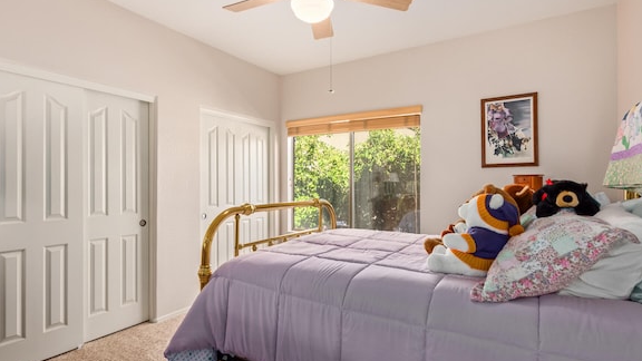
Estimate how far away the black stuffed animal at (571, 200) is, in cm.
164.5
